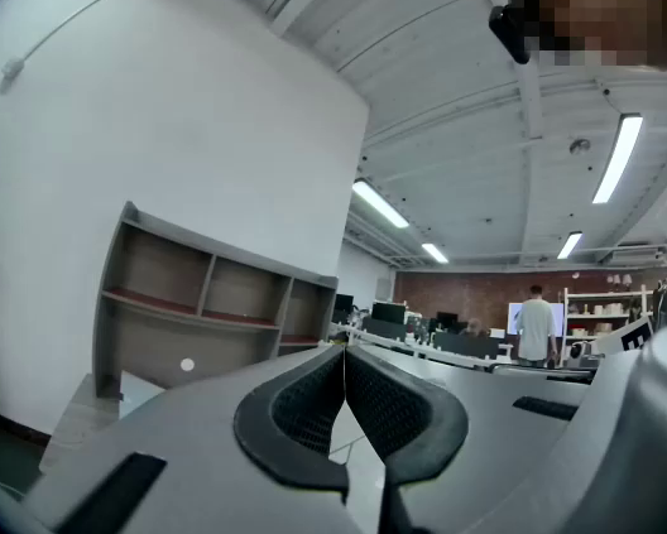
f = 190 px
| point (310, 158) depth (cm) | 96 |
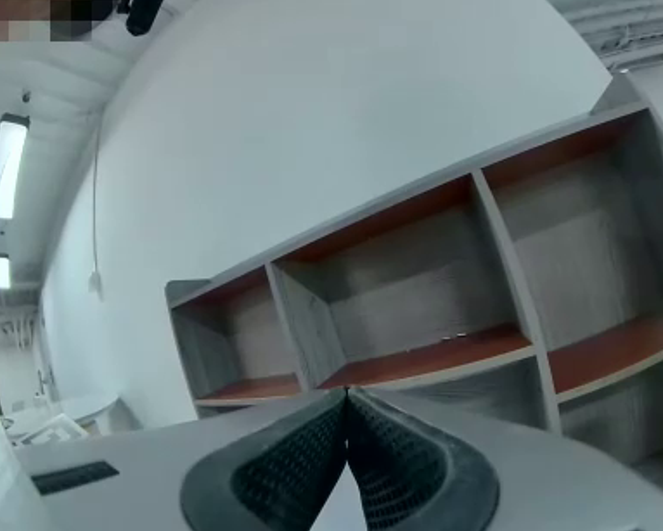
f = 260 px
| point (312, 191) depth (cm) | 51 |
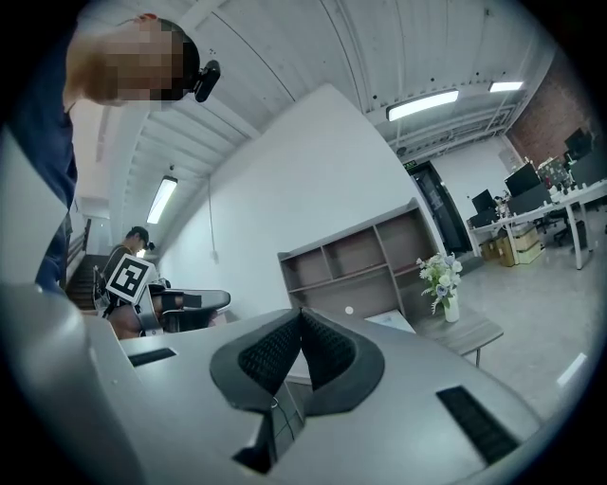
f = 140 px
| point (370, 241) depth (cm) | 81 |
